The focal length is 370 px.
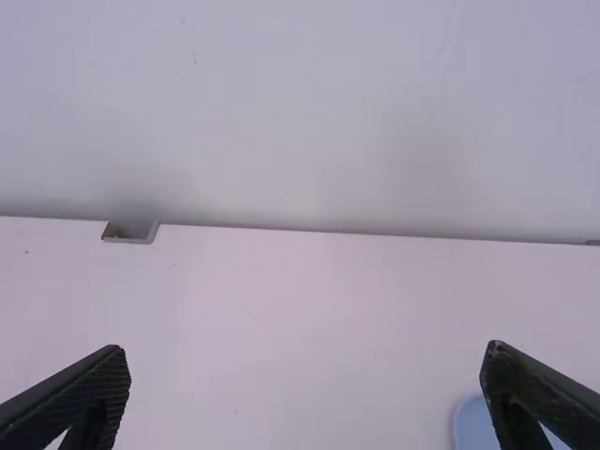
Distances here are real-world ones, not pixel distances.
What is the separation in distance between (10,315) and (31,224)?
0.426ft

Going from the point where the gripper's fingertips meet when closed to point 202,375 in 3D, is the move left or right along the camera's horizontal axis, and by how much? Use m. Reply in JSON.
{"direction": "left", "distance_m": 0.092}

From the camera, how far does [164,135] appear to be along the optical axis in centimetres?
37.9

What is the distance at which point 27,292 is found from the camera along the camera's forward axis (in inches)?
15.49

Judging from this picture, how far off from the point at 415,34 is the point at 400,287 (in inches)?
9.66

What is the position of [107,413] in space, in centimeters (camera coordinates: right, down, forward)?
(-4.6, 4.3, 8.5)

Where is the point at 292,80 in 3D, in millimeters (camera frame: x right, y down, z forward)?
(-7, -131, 322)

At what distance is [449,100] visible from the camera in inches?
12.78

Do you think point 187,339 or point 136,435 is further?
point 187,339

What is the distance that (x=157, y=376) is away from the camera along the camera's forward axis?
0.338 m

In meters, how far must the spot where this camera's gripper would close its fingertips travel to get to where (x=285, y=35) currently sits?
0.275

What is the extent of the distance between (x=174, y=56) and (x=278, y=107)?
3.88 inches

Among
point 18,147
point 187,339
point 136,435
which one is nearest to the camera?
point 136,435

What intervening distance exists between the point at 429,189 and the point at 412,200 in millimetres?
24

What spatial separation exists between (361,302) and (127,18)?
0.334 m

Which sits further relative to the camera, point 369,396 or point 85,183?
point 85,183

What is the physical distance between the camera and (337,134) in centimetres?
36.1

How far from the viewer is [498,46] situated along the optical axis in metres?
0.287

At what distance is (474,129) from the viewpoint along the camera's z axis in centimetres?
34.5

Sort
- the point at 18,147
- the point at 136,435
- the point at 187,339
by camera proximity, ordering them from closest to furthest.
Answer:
the point at 136,435, the point at 187,339, the point at 18,147

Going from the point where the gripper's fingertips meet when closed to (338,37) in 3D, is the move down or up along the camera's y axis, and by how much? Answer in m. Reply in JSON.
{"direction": "up", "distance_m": 0.187}

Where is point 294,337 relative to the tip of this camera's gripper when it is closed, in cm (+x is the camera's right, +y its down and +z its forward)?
(-0.7, 7.2, 26.8)

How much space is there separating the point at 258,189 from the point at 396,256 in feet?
0.583

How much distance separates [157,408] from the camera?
1.051 ft

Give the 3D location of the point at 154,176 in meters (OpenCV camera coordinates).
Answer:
(-0.170, -0.061, 0.425)

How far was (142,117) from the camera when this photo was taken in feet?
1.193
